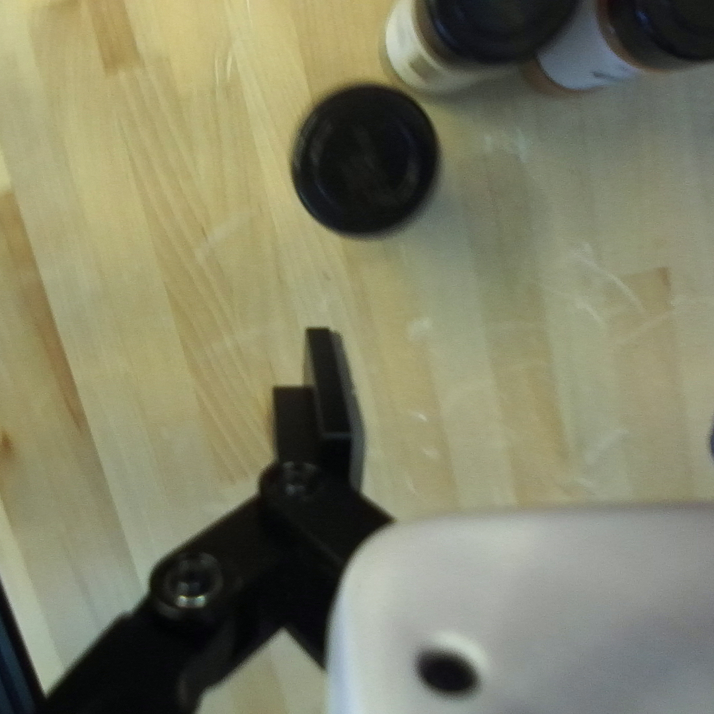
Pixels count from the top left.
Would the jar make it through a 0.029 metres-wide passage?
No
